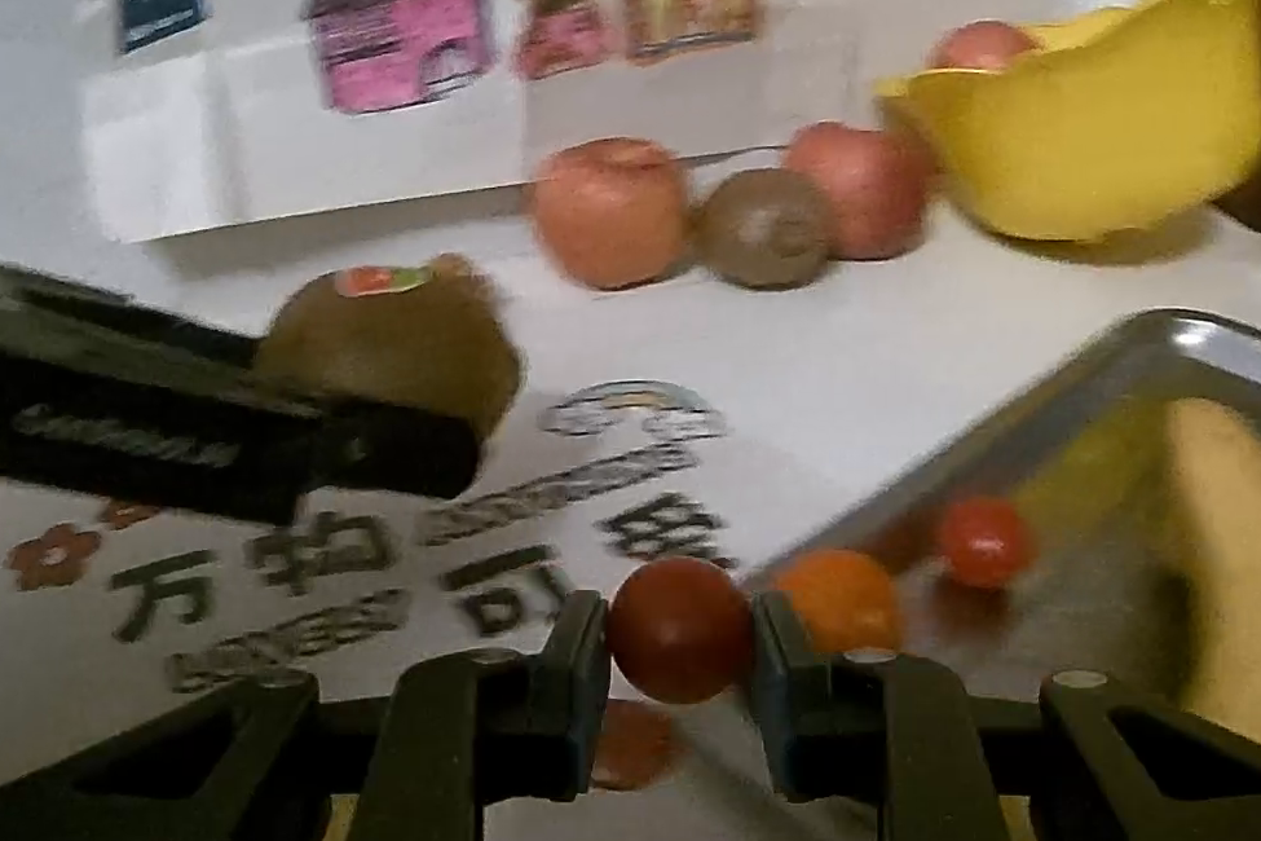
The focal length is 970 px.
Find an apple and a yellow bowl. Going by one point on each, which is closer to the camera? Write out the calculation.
Apple: at (873, 179), depth ~ 41.5 cm
Yellow bowl: at (1138, 114), depth ~ 36.4 cm
Comparison: 36.4 < 41.5
Answer: yellow bowl
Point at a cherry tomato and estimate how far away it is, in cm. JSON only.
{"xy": [980, 535], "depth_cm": 24.2}
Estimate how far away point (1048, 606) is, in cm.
24.4
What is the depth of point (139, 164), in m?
0.33
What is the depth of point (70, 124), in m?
0.31
